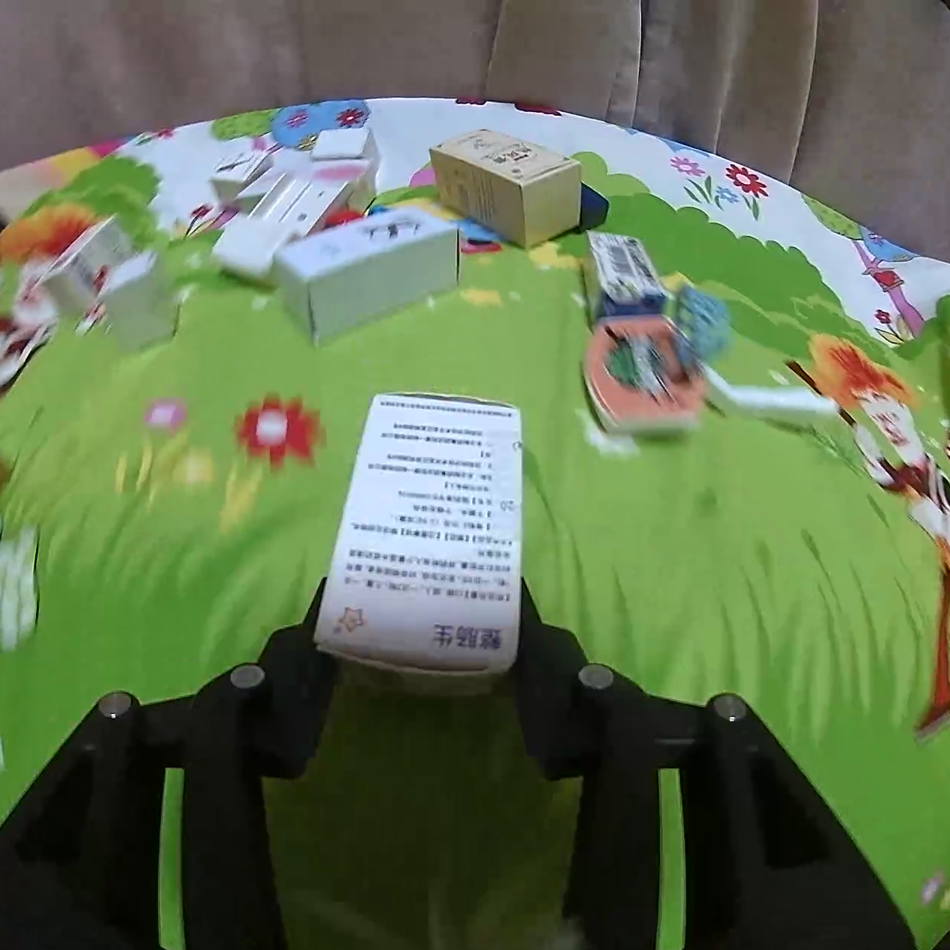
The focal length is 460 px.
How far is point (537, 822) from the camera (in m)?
0.09
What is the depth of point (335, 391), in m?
0.18
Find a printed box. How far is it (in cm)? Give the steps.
Pixel: (432, 527)
Edge pixels: (340, 520), (521, 550)
Size in the image = √((521 - 340)² + (550 - 520)²) = 183 px
Physical size ≈ 3.9 cm
Depth = focal length × physical size / size in the image = 460 × 3.9 / 183 = 9.8 cm
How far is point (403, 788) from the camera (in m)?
0.10
